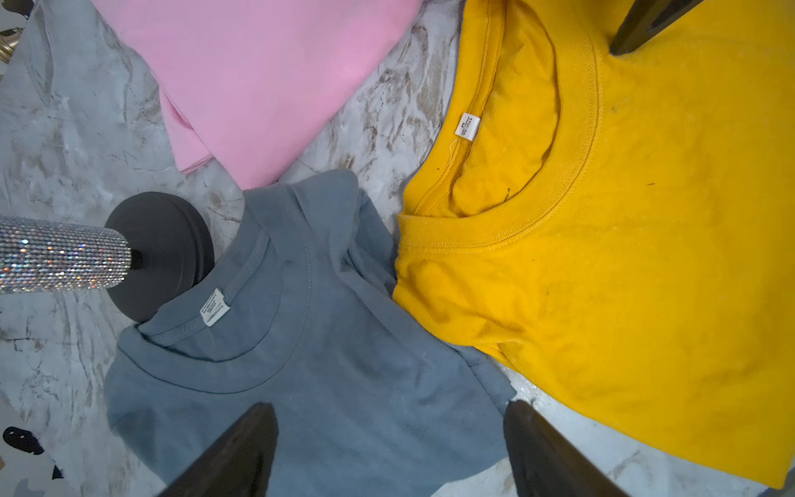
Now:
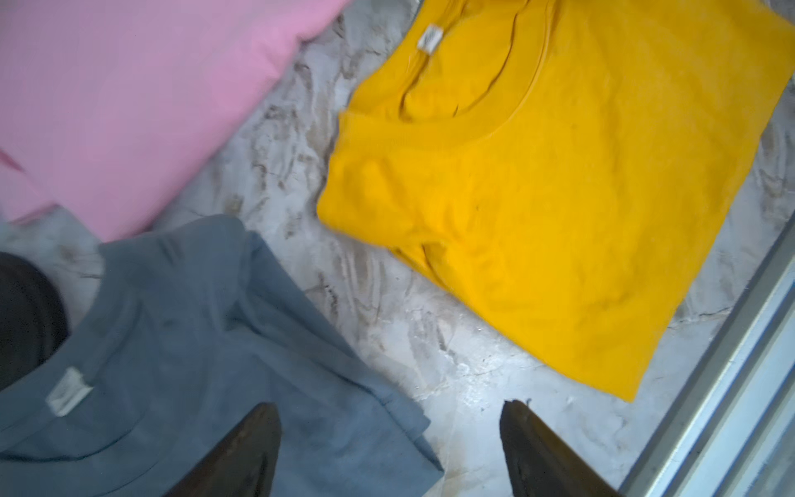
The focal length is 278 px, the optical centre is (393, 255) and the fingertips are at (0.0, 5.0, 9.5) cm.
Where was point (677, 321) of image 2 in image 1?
out of view
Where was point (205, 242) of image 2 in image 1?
[327, 193]
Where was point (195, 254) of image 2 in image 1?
[318, 203]
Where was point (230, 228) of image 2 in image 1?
[348, 181]
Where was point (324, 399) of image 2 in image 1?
[414, 350]
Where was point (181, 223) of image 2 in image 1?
[302, 177]
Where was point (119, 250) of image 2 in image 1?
[256, 196]
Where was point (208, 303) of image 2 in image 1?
[328, 245]
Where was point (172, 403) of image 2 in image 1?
[287, 330]
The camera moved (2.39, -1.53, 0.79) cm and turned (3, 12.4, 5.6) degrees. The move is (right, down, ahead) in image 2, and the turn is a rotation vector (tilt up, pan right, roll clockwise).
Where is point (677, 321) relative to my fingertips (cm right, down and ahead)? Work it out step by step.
Match in image 1: out of view, so can't triangulate
Depth by eye ≈ 19.4 cm
Right of the camera ≈ 19.9 cm
Down from the camera ≈ 4.2 cm
Offset = (right, down, depth) - fingertips = (19.9, 4.2, 19.4) - (0.0, 5.0, 9.5) = (19.9, -0.8, 9.9) cm
Is that point where the fingertips would close? no
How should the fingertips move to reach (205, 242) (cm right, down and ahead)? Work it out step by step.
Match in image 1: (327, 193)
Lens distortion: small
Corrected for the turn = (327, 193) rotated by (-3, -12.4, -5.6) degrees = (254, 214)
Parallax in x = 254 - 205 = 49 px
Pixels from centre = 254 - 393 = -139 px
Depth = (focal length · move right - pixels from centre · move ahead) / parallax = (278 · 2.39 - (-139) · 0.79) / 49 = (664.42 - (-109.81)) / 49 = 774.23 / 49 = 15.8 cm
Right of the camera = (x - centre x) · depth / focal length = (205 - 393) · 15.8 / 278 = -10.7 cm
Down from the camera = (y - centre y) · depth / focal length = (242 - 255) · 15.8 / 278 = -0.7 cm
Offset = (right, down, depth) - fingertips = (-10.7, -0.7, 15.8) - (0.0, 5.0, 9.5) = (-10.7, -5.7, 6.3) cm
Is that point where the fingertips would close? no
